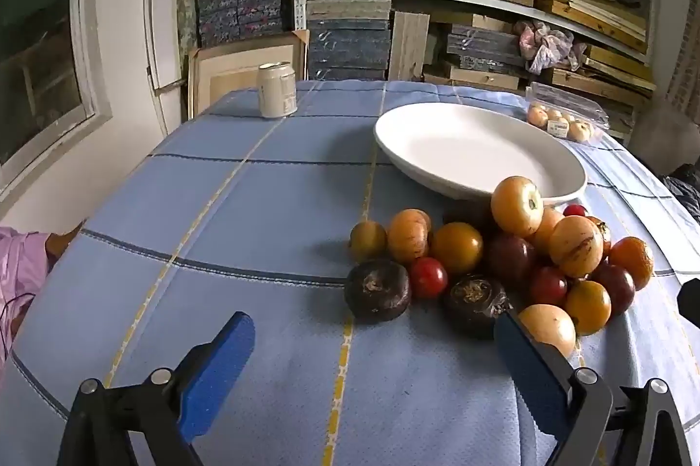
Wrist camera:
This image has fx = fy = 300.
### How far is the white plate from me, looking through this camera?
I'd estimate 35.9 centimeters.

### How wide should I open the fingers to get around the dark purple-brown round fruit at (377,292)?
I'd put it at 4.1 centimeters.

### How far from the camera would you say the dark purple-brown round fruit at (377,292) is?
That's 17.6 centimeters.

